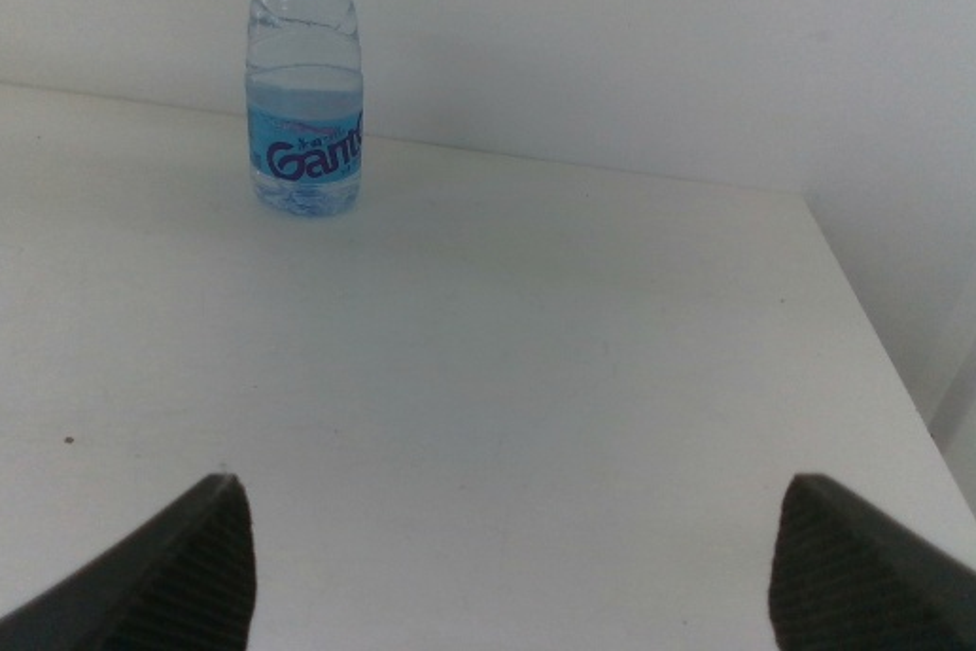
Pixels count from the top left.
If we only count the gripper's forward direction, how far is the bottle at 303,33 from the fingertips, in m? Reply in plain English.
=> In the gripper's forward direction, the gap from the tips to the bottle at 303,33 measures 0.381 m.
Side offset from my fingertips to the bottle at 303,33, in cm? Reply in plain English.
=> The left/right displacement of the bottle at 303,33 relative to the tool tip is 9.7 cm to the left.
